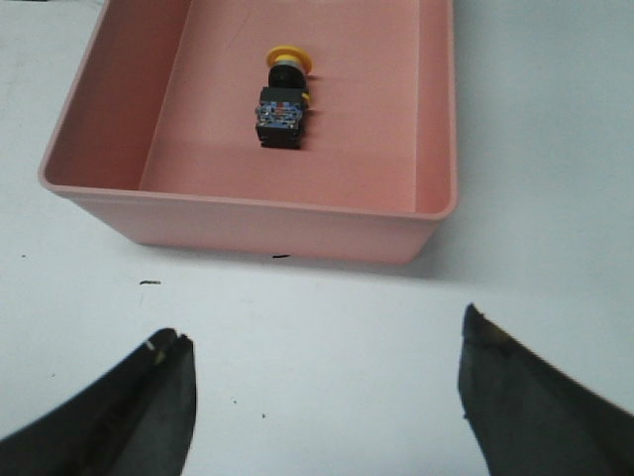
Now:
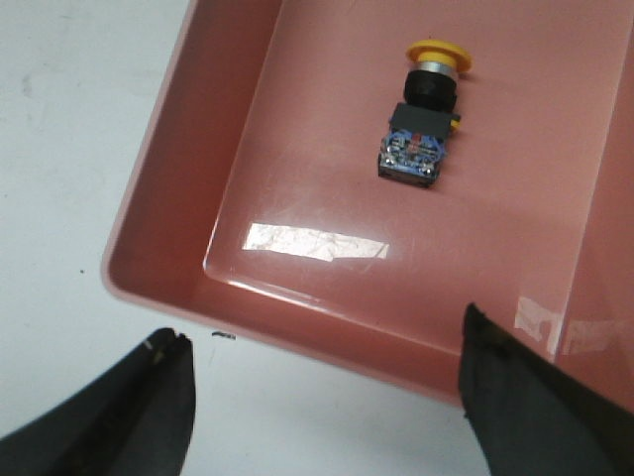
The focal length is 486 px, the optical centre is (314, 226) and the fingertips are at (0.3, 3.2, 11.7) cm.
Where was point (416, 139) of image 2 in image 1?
[279, 106]
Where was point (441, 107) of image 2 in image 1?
[294, 86]
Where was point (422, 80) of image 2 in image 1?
[278, 71]
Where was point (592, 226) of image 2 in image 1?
[420, 155]
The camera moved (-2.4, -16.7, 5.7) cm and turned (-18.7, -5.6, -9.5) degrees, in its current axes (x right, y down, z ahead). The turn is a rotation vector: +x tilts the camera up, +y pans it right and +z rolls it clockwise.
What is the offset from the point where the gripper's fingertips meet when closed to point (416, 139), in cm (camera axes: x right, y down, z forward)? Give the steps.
In image 1: (279, 106)
Lens distortion: small
Without the rotation = (279, 106) rotated by (18.7, 5.6, 9.5) degrees = (363, -85)
Disparity in y = -85 - 139 = -224 px
Pixels from centre = -85 - 226 = -311 px
Depth = (focal length × move down - pixels from centre × move ahead) / disparity = (486 × (-16.7) - (-311) × 5.7) / (-224) = (-8116.2 - (-1772.7)) / (-224) = -6343.5 / (-224) = 28.3 cm
Right of the camera = (x - centre x) × depth / focal length = (416 - 314) × 28.3 / 486 = 5.9 cm
Down from the camera = (y - centre y) × depth / focal length = (139 - 226) × 28.3 / 486 = -5.1 cm
Offset = (right, down, depth) - fingertips = (5.9, -5.1, 28.3) - (0.3, 3.2, 11.7) = (5.6, -8.3, 16.6) cm
If I closed now, would that point be between the fingertips? no
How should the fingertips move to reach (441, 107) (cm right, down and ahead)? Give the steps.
In image 1: (294, 86)
Lens distortion: small
Without the rotation = (294, 86) rotated by (18.7, 5.6, 9.5) degrees = (385, -109)
Disparity in y = -109 - 107 = -216 px
Pixels from centre = -109 - 226 = -335 px
Depth = (focal length × move down - pixels from centre × move ahead) / disparity = (486 × (-16.7) - (-335) × 5.7) / (-216) = (-8116.2 - (-1909.5)) / (-216) = -6206.7 / (-216) = 28.7 cm
Right of the camera = (x - centre x) × depth / focal length = (441 - 314) × 28.7 / 486 = 7.5 cm
Down from the camera = (y - centre y) × depth / focal length = (107 - 226) × 28.7 / 486 = -7.0 cm
Offset = (right, down, depth) - fingertips = (7.5, -7.0, 28.7) - (0.3, 3.2, 11.7) = (7.2, -10.2, 17.0) cm
If I closed now, would that point be between the fingertips? no
